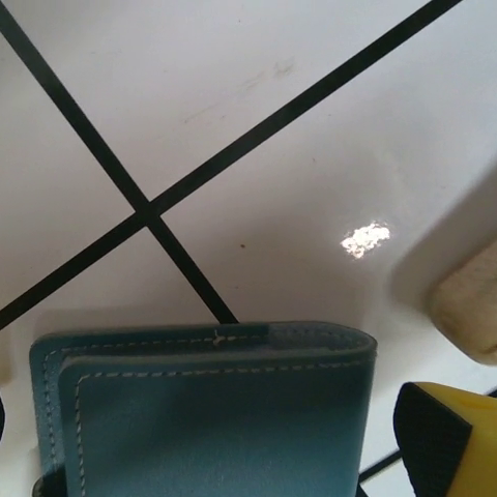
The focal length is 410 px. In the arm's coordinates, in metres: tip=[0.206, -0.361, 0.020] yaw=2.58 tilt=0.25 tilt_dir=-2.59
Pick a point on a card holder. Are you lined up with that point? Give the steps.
Card holder: pixel (232, 409)
Where the gripper would land: (198, 399)
Offset right in the image: about 0.007 m
Offset up in the image: about 0.000 m
Image right, in the arm's axes = (cos(yaw), sin(yaw)) = (cos(2.58), sin(2.58)) = (-0.846, 0.533)
Image up, in the arm's axes = (-sin(yaw), cos(yaw)) = (-0.533, -0.846)
Move = offset right * image right + offset up * image up = 0.007 * (-0.846, 0.533) + 0.000 * (-0.533, -0.846) = (-0.006, 0.004) m
New position = tip + move = (0.206, -0.361) + (-0.006, 0.004) = (0.200, -0.357) m
Distance to move = sqrt((-0.006)^2 + 0.004^2) = 0.007 m
Lined up (within 0.02 m)? 0.007 < 0.02, so yes
